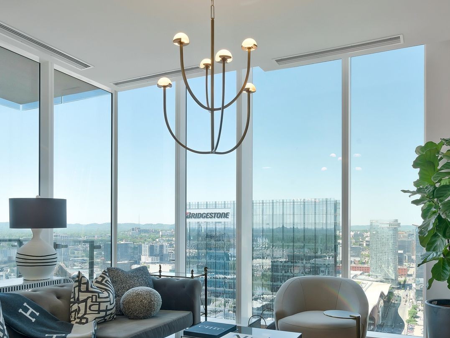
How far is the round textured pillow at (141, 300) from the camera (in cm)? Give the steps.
Endpoints: (120, 302), (162, 302)
Actual size: about 36.1 cm
Apparent size = 162 - 120 = 42 px
Focal length: about 430 px
Distance from the camera = focal length * actual size / apparent size = 430 * 36.1 / 42 = 369.6 cm
